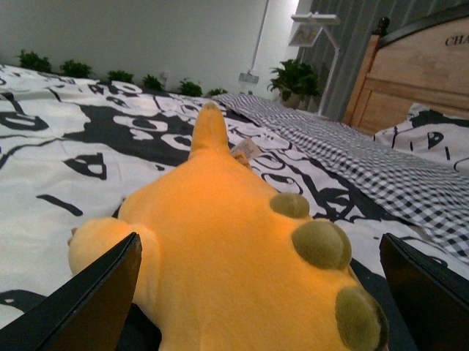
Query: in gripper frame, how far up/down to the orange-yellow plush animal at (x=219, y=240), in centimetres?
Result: down 2.3 cm
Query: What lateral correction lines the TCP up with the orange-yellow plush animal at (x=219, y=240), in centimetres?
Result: left 1.5 cm
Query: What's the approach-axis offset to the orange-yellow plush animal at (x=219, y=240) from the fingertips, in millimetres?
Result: around 27 mm
